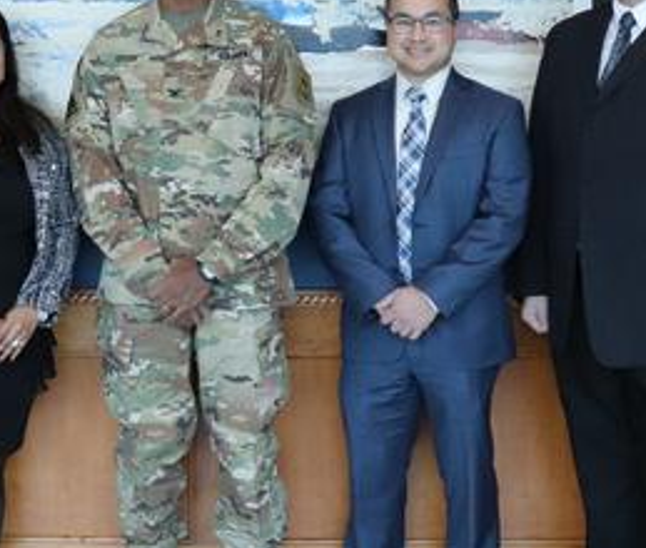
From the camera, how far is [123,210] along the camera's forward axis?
2.80m

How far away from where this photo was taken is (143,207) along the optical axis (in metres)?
2.86

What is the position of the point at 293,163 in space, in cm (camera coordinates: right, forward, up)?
(-7, 284, 25)

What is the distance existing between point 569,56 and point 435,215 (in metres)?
0.47

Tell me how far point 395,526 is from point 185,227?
92 cm

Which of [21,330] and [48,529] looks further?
[48,529]

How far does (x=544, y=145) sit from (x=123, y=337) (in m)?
1.08

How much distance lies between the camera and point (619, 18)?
284 centimetres

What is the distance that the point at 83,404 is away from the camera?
324cm

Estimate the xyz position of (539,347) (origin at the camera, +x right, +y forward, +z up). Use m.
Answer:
(0.55, 3.30, -0.18)

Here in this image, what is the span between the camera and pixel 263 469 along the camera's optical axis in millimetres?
2940

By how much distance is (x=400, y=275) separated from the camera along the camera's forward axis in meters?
2.96

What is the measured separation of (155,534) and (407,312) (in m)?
0.80

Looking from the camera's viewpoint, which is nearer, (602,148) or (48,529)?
(602,148)

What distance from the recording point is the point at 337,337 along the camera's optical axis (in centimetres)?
325

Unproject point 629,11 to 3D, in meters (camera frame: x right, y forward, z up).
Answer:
(0.68, 2.82, 0.59)

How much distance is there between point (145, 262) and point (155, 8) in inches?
24.3

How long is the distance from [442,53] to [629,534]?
3.89 feet

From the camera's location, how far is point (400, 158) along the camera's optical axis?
9.70 ft

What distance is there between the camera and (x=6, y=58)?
2805mm
